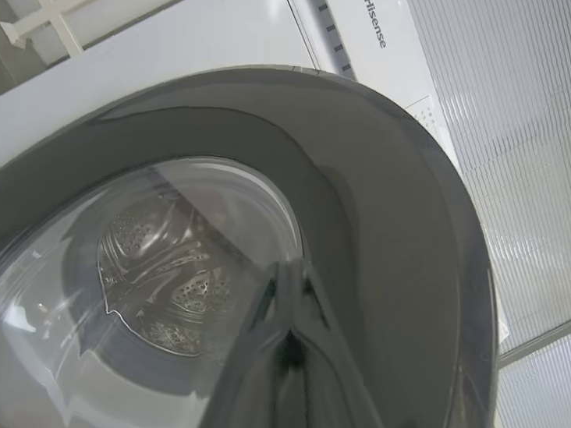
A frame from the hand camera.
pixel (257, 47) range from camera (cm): 41.0
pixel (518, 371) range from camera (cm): 158.8
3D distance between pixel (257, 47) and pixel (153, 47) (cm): 11.1
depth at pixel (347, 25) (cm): 42.4
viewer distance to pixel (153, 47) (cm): 39.8
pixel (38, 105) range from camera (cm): 40.3
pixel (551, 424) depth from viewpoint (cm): 165.2
